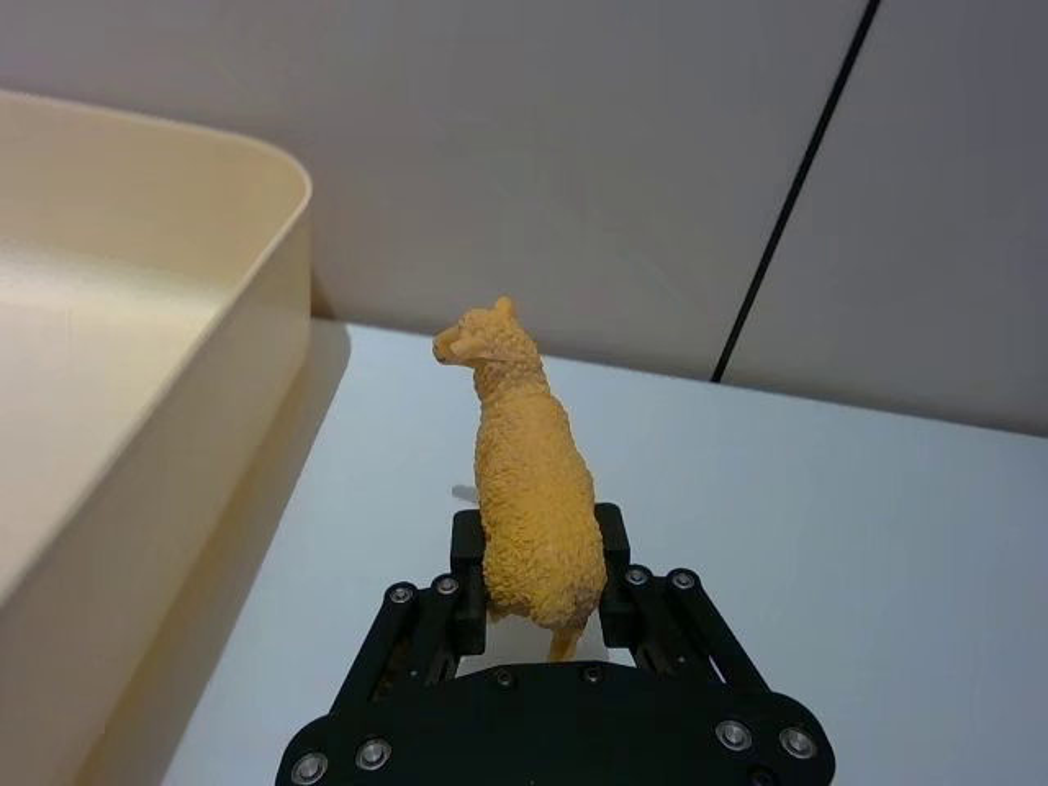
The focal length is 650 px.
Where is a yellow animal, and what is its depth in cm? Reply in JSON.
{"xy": [544, 552], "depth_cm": 15.2}
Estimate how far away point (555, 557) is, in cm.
15.2
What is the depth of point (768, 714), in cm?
10.6
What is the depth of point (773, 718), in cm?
10.6
